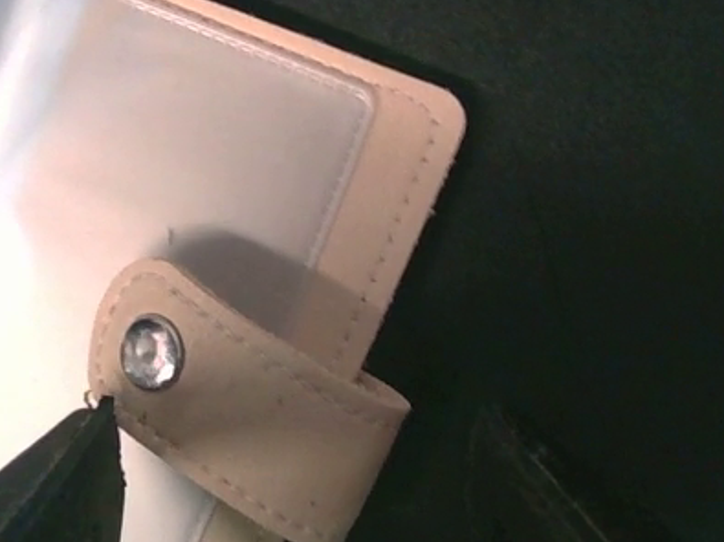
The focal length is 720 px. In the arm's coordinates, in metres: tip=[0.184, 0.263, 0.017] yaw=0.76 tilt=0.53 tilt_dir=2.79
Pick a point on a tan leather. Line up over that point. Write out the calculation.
Tan leather: pixel (288, 440)
Where the gripper would land: (295, 445)
Offset right in the picture ≈ 0.001 m
Offset up in the picture ≈ 0.002 m
Picture right, in the arm's axes = (cos(yaw), sin(yaw)) = (cos(0.76), sin(0.76)) = (0.725, 0.689)
Picture up, in the arm's axes = (-sin(yaw), cos(yaw)) = (-0.689, 0.725)
Move = offset right × picture right + offset up × picture up = 0.001 × (0.725, 0.689) + 0.002 × (-0.689, 0.725) = (-0.001, 0.002) m
New position = tip + move = (0.184, 0.263) + (-0.001, 0.002) = (0.183, 0.265) m
Distance to move = √((-0.001)² + 0.002²) = 0.002 m
Lined up to begin with (within 0.02 m)? 0.002 < 0.02, so yes
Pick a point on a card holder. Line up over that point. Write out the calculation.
Card holder: pixel (129, 147)
Where the gripper would land: (295, 445)
Offset right in the picture ≈ -0.026 m
Offset up in the picture ≈ 0.041 m
Picture right, in the arm's axes = (cos(yaw), sin(yaw)) = (cos(0.76), sin(0.76)) = (0.725, 0.689)
Picture up, in the arm's axes = (-sin(yaw), cos(yaw)) = (-0.689, 0.725)
Move = offset right × picture right + offset up × picture up = -0.026 × (0.725, 0.689) + 0.041 × (-0.689, 0.725) = (-0.047, 0.012) m
New position = tip + move = (0.184, 0.263) + (-0.047, 0.012) = (0.137, 0.275) m
Distance to move = √((-0.047)² + 0.012²) = 0.049 m
Lined up to begin with (within 0.02 m)? 0.049 ≥ 0.02, so no
